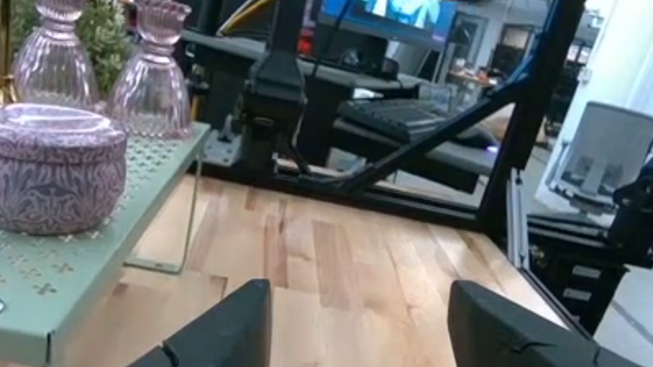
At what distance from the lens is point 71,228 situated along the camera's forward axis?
0.197 metres

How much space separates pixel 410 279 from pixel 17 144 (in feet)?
1.516

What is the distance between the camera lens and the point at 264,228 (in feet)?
1.984

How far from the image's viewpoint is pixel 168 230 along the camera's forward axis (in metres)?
0.538

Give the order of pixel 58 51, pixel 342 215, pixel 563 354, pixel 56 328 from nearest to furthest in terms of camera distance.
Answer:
pixel 563 354 < pixel 56 328 < pixel 58 51 < pixel 342 215

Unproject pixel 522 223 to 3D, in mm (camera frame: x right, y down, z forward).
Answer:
(268, 56, 730)

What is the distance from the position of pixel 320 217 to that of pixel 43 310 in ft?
1.758

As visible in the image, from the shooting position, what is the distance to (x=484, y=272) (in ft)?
2.146

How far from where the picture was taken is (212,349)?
7.2 cm

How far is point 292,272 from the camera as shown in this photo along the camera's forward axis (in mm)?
525

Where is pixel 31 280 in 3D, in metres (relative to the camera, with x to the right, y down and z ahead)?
(-0.094, 0.031, 0.164)

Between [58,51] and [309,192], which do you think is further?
[309,192]

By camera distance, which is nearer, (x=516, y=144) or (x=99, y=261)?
(x=99, y=261)

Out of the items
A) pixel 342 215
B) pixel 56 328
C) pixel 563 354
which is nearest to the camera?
pixel 563 354

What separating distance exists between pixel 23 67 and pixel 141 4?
9.7 cm

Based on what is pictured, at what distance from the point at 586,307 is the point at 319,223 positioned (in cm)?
48.2

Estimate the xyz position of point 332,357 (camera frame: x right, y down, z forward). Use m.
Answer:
(0.004, 0.138, 0.413)

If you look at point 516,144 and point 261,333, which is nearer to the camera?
point 261,333

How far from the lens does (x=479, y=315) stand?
91mm

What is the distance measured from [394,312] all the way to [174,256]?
215 millimetres

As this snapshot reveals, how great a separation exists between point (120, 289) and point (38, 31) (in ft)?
0.669

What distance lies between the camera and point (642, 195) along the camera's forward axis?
796 millimetres

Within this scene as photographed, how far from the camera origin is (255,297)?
9.4cm
